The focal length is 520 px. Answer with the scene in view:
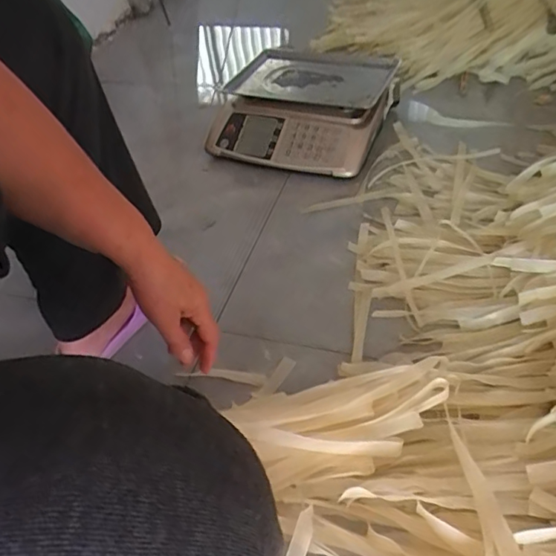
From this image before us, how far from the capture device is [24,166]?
1.302 feet

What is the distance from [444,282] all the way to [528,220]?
0.533 ft

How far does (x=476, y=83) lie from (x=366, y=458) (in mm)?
1005

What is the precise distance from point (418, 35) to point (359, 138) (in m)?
0.43

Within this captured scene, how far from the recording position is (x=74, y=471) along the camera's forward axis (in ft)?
0.56

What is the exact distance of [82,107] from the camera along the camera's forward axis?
0.55 metres

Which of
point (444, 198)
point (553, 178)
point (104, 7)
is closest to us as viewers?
point (553, 178)

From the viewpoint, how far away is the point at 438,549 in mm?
499

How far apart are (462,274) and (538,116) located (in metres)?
0.62

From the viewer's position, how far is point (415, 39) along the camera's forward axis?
1.28 metres

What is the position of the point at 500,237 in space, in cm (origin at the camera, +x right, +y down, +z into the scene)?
(34.7, -6.3, 81.1)

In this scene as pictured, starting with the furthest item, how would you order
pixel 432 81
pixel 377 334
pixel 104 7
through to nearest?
pixel 104 7 → pixel 432 81 → pixel 377 334

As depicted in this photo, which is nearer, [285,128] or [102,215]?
[102,215]

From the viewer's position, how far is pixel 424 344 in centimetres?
71.8

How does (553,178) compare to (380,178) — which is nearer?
(553,178)

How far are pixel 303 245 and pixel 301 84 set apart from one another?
0.44 m

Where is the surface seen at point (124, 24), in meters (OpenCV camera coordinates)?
(-0.547, -0.902, 1.853)

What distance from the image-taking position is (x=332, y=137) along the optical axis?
1026mm

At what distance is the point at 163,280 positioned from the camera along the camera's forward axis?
47.4cm

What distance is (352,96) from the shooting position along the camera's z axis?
1069 mm

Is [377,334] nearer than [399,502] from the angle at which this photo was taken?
No

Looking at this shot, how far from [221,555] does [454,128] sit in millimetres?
1154

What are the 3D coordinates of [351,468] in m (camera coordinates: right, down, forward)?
(0.079, 0.203, 0.555)
